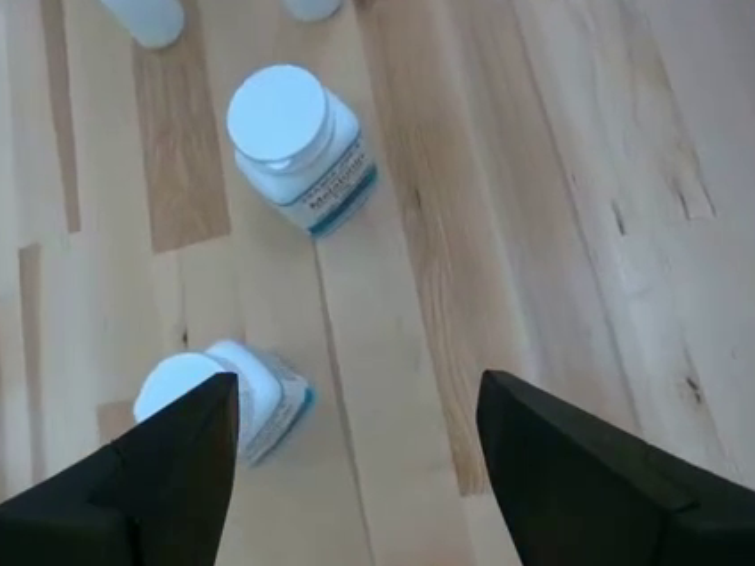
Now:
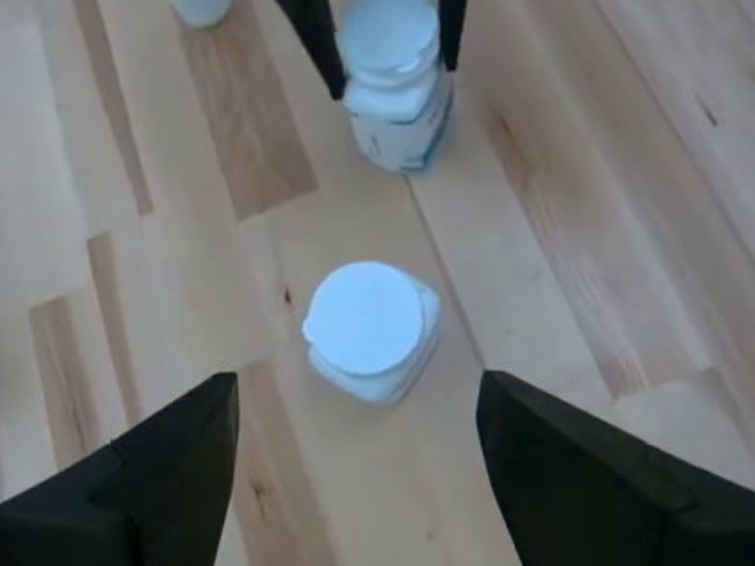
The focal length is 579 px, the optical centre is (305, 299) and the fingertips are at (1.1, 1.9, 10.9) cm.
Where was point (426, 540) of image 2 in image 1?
out of view
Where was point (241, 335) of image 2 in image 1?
[138, 366]
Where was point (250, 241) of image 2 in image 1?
[160, 276]
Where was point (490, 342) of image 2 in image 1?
[358, 419]
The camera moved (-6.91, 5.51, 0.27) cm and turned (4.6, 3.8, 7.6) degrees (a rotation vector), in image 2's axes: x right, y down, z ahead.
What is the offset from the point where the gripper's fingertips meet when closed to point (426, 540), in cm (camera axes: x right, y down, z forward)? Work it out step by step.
Same point in image 1: out of view, so can't triangulate
Depth ≈ 25.4 cm
Right of the camera = (x − centre x) × depth ÷ focal length = (426 − 305) × 25.4 ÷ 579 = 5.3 cm
Down from the camera = (y − centre y) × depth ÷ focal length = (540 − 299) × 25.4 ÷ 579 = 10.6 cm
From the fingertips = (right, down, depth) − fingertips = (5.3, 10.6, 25.4) − (1.1, 1.9, 10.9) = (4.2, 8.7, 14.5) cm
Would the fingertips close on that exact spot? no
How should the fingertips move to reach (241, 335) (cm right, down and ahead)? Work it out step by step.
Same point in image 1: (138, 366)
Lens distortion: small
Without the rotation = (138, 366) rotated by (-4.6, -3.8, -7.6) degrees = (107, 441)
Disparity in x = 107 − 241 = -134 px
Pixels from centre = 107 − 305 = -198 px
Depth = (focal length × move right − pixels from centre × move ahead) ÷ disparity = (579 × (-6.91) − (-198) × 0.27) ÷ (-134) = (-4000.89 − (-53.46)) ÷ (-134) = -3947.43 ÷ (-134) = 29.5 cm
Right of the camera = (x − centre x) × depth ÷ focal length = (241 − 305) × 29.5 ÷ 579 = -3.3 cm
Down from the camera = (y − centre y) × depth ÷ focal length = (335 − 299) × 29.5 ÷ 579 = 1.8 cm
From the fingertips = (right, down, depth) − fingertips = (-3.3, 1.8, 29.5) − (1.1, 1.9, 10.9) = (-4.4, -0.1, 18.6) cm
Would the fingertips close on that exact spot? no
